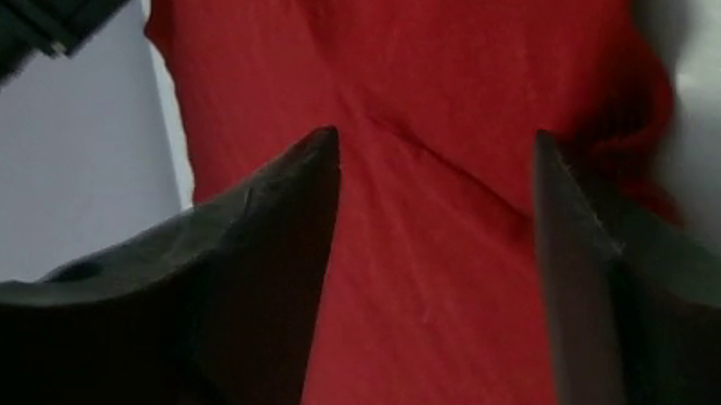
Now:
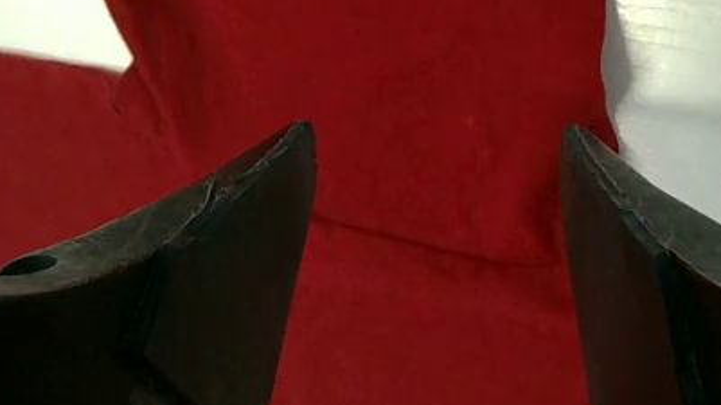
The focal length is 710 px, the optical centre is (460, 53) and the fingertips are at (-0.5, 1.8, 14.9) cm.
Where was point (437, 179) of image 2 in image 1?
[498, 114]
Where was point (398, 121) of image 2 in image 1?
[465, 43]
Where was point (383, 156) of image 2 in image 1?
[456, 81]
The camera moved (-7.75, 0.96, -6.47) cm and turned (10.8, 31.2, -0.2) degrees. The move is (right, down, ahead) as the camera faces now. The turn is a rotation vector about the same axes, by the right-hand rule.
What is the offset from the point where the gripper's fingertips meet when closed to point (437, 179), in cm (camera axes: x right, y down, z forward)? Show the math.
Match in image 1: (498, 114)
Lens distortion: small
Corrected for the turn = (498, 114) rotated by (-10.8, -31.2, 0.2) degrees = (72, 274)
Disparity in x = 72 - 437 = -365 px
Pixels from centre = 72 - 460 = -388 px
Depth = (focal length * move right - pixels from centre * move ahead) / disparity = (710 * (-7.75) - (-388) * (-6.47)) / (-365) = (-5502.5 - 2510.36) / (-365) = -8012.86 / (-365) = 22.0 cm
Right of the camera = (x - centre x) * depth / focal length = (437 - 460) * 22.0 / 710 = -0.7 cm
Down from the camera = (y - centre y) * depth / focal length = (179 - 53) * 22.0 / 710 = 3.9 cm
From the fingertips = (right, down, depth) - fingertips = (-0.7, 3.9, 22.0) - (-0.5, 1.8, 14.9) = (-0.2, 2.1, 7.1) cm
Is that point where the fingertips would close? no
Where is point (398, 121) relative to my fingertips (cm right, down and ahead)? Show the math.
Match in image 1: (465, 43)
Lens distortion: small
Corrected for the turn = (465, 43) rotated by (-10.8, -31.2, 0.2) degrees = (31, 191)
Disparity in x = 31 - 398 = -367 px
Pixels from centre = 31 - 460 = -429 px
Depth = (focal length * move right - pixels from centre * move ahead) / disparity = (710 * (-7.75) - (-429) * (-6.47)) / (-367) = (-5502.5 - 2775.63) / (-367) = -8278.13 / (-367) = 22.6 cm
Right of the camera = (x - centre x) * depth / focal length = (398 - 460) * 22.6 / 710 = -2.0 cm
Down from the camera = (y - centre y) * depth / focal length = (121 - 53) * 22.6 / 710 = 2.2 cm
From the fingertips = (right, down, depth) - fingertips = (-2.0, 2.2, 22.6) - (-0.5, 1.8, 14.9) = (-1.5, 0.4, 7.7) cm
Is that point where the fingertips would close? no
